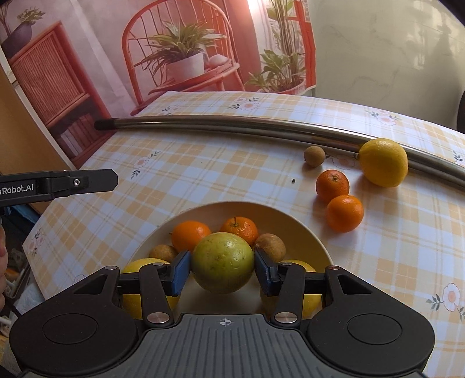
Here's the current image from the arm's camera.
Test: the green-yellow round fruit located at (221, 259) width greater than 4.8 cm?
Nope
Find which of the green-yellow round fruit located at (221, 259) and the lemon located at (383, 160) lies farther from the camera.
The lemon
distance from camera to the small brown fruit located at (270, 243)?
~17.8 cm
